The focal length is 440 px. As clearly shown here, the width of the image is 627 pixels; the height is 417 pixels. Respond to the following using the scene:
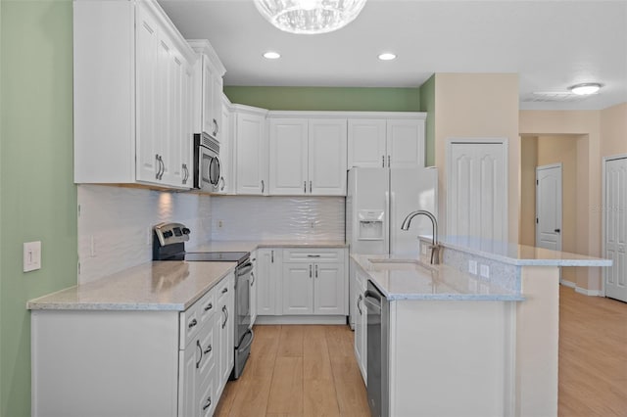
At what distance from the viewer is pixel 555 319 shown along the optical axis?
6.91 ft

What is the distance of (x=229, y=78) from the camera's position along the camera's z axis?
5.03 meters

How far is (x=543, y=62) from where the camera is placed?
4.43m

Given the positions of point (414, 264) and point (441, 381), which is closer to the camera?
point (441, 381)

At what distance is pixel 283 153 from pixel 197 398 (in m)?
3.31

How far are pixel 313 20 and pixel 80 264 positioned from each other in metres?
1.71

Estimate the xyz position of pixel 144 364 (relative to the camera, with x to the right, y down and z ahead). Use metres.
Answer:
(-0.71, 0.66, 1.84)

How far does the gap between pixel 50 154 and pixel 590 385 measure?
376cm

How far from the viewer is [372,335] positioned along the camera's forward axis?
2.53 m

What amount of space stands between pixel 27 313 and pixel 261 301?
9.87 feet

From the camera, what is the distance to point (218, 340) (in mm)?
2633

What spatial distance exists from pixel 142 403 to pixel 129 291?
53cm

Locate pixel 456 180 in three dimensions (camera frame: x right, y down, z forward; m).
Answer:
(1.56, -0.31, 4.80)

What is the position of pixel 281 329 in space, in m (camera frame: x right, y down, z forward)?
(-0.34, 1.28, 4.65)

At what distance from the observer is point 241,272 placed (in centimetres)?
338

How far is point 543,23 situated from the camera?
11.5 ft

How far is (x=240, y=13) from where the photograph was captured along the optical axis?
10.9 ft

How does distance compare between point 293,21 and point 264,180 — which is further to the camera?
point 264,180

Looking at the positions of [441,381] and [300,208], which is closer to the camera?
[441,381]

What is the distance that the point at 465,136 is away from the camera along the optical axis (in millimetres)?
4816

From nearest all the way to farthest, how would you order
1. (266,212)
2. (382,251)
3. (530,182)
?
1. (382,251)
2. (266,212)
3. (530,182)

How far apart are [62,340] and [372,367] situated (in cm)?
160

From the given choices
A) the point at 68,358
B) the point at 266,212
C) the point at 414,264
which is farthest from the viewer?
the point at 266,212
